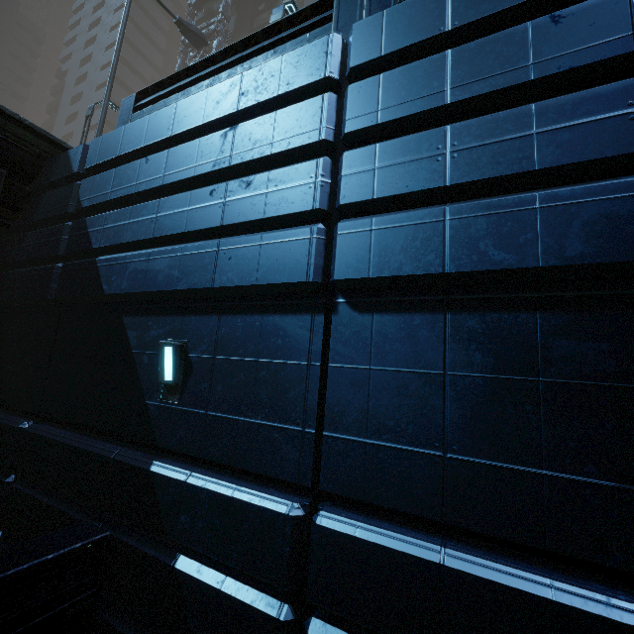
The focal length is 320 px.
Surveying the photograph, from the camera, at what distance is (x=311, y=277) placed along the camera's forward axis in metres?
3.71

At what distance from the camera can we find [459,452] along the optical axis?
2.90 m

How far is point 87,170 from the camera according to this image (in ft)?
22.1

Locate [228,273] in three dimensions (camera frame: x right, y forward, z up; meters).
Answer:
(-1.20, 4.30, 0.59)

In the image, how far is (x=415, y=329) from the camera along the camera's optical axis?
3275mm

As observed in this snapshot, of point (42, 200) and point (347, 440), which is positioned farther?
point (42, 200)

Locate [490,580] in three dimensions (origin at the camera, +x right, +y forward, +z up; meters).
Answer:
(1.35, 2.46, -2.04)

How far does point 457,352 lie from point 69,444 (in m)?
6.00

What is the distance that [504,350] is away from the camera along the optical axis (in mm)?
2891

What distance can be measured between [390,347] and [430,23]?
375 cm

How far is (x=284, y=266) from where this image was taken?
3.91 metres

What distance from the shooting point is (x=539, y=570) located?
2.48 metres

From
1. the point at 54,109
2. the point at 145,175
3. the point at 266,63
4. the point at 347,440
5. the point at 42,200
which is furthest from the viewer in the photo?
the point at 54,109

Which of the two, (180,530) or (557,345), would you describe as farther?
(180,530)

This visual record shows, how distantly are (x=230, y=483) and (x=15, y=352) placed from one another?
6604 millimetres

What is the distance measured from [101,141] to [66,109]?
52469 mm

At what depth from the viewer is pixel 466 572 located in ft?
8.31

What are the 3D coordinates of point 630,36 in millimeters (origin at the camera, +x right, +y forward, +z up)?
(2706, 2736, 2424)

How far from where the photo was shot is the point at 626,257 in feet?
8.08

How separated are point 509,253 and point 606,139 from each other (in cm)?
118

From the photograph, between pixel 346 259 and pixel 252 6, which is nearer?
pixel 346 259

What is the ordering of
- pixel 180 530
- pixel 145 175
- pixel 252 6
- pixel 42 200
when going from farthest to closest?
pixel 252 6 → pixel 42 200 → pixel 145 175 → pixel 180 530

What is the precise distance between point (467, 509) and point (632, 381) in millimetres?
1676
